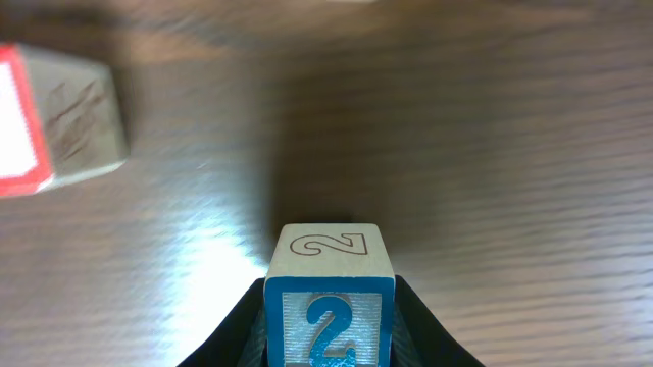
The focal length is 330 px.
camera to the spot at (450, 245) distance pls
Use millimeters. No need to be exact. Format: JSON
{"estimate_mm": 109}
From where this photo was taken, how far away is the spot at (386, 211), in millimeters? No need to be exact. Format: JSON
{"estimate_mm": 106}
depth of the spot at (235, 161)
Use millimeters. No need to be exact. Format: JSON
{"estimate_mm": 102}
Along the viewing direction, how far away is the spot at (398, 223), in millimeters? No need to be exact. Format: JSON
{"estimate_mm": 107}
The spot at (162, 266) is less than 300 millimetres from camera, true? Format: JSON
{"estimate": true}
